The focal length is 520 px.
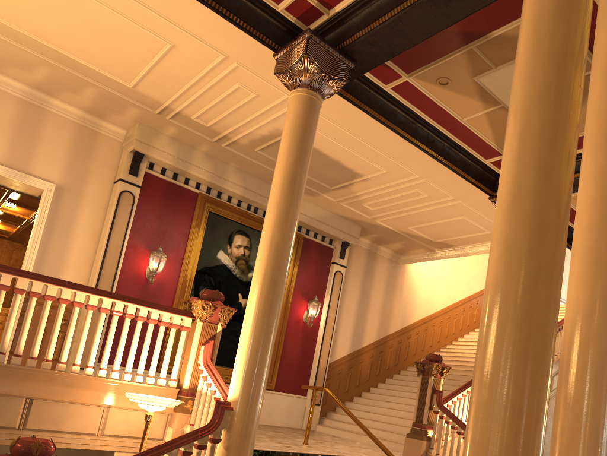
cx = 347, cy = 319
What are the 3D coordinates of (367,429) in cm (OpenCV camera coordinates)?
(33, 147, 692)

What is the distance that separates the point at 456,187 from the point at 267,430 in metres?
5.50

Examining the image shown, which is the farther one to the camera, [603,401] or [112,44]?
[112,44]

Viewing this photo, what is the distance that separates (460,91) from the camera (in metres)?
6.35

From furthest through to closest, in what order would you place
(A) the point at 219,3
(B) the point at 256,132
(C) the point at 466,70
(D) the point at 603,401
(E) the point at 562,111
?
(B) the point at 256,132 → (C) the point at 466,70 → (A) the point at 219,3 → (D) the point at 603,401 → (E) the point at 562,111

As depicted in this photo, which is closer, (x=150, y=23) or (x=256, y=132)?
(x=150, y=23)

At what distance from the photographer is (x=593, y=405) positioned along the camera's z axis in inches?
110

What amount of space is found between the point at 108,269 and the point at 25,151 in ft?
7.22

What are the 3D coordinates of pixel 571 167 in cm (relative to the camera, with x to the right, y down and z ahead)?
(107, -73, 245)

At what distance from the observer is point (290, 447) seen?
6.98m

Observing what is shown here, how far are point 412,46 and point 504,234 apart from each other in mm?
3700

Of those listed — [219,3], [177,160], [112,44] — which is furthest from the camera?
[177,160]

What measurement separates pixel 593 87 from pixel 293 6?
355 cm

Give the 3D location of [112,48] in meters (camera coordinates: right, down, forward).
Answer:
(-3.13, -3.59, 6.84)

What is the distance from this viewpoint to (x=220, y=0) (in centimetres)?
523

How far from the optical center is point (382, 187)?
382 inches

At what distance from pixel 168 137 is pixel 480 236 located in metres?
6.75

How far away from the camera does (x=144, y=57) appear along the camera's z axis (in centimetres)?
692

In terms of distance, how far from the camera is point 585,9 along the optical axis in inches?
101

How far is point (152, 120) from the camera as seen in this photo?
8606mm

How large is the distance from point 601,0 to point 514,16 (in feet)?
6.43

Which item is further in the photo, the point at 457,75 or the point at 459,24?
the point at 457,75

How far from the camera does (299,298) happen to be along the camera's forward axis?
11.4 m
